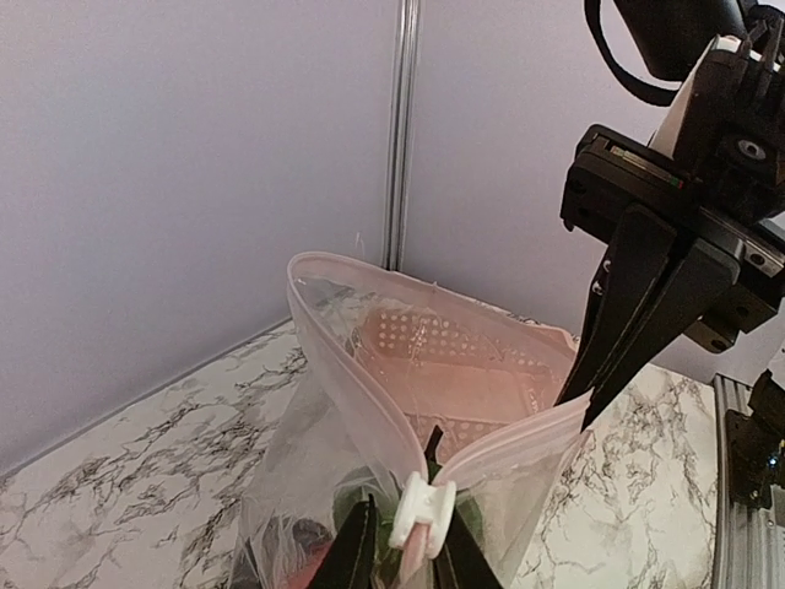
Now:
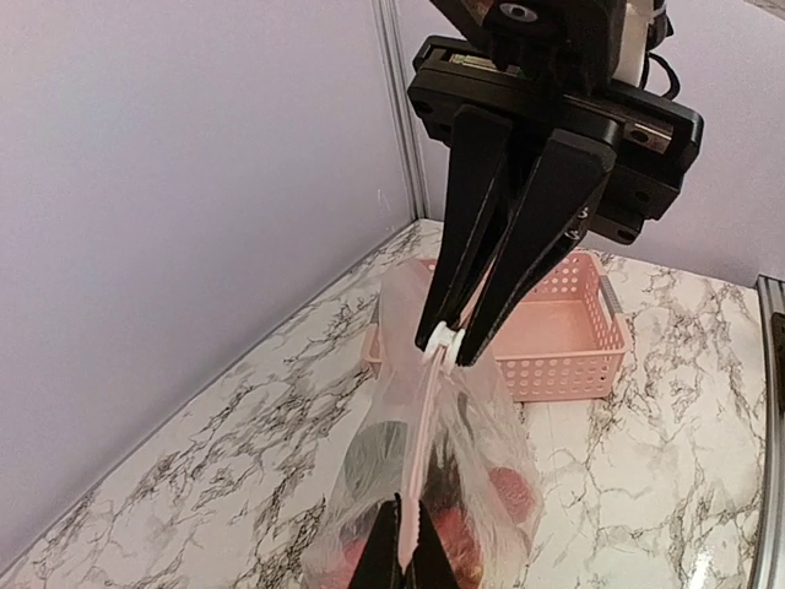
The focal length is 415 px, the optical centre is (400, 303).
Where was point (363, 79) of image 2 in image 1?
[369, 119]
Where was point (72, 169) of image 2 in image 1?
[68, 128]
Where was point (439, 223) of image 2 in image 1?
[413, 279]
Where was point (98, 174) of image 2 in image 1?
[92, 141]
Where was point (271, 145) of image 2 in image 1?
[268, 162]
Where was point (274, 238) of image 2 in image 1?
[248, 257]
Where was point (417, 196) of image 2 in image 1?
[393, 248]
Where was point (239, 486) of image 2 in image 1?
[171, 508]
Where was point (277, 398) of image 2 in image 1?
[224, 422]
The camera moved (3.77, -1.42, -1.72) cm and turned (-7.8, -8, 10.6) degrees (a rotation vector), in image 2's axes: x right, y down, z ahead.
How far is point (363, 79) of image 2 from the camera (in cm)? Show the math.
Match in image 1: (369, 119)
Lens distortion: too large to triangulate
Depth by eye ≈ 70.4 cm
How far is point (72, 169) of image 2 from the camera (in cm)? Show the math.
Match in image 1: (68, 128)
Lens distortion: too large to triangulate
Depth by eye ≈ 36.7 cm
